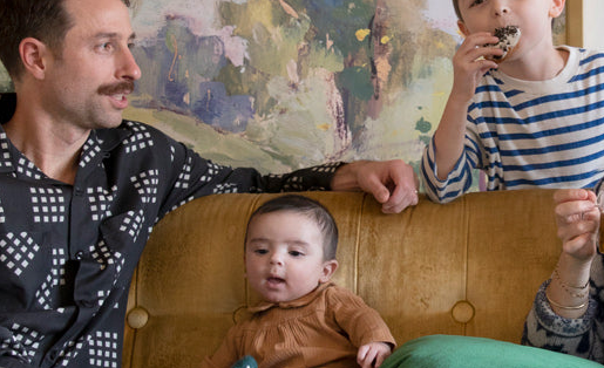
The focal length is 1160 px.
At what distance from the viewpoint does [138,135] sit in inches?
92.5

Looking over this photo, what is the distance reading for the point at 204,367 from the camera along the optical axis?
7.42ft

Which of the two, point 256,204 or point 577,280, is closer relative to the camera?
point 577,280

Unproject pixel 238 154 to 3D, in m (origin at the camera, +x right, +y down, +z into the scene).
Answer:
(-0.15, -0.07, 2.88)

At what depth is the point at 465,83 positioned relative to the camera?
7.09ft

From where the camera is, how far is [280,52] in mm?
2832

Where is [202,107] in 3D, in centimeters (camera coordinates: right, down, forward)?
(-24, -19, 288)

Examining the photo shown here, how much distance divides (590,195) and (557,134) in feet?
1.93

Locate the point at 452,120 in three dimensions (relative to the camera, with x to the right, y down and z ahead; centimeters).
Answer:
(29, -12, 222)

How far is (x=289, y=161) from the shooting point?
2869 millimetres

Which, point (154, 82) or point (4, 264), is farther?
point (154, 82)

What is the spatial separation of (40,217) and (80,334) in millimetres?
227

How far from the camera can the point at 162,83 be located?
2.89m

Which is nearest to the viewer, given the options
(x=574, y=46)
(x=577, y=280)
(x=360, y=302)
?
(x=577, y=280)

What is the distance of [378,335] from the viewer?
2.10 metres

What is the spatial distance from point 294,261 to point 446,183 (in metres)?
0.34

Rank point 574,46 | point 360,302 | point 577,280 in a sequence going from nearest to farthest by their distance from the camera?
point 577,280
point 360,302
point 574,46

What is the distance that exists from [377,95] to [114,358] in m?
0.95

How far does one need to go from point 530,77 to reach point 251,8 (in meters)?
0.79

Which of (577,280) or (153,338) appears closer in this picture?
(577,280)

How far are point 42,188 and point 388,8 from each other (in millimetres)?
1000

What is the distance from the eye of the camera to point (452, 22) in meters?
2.77

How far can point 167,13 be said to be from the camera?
2865 millimetres
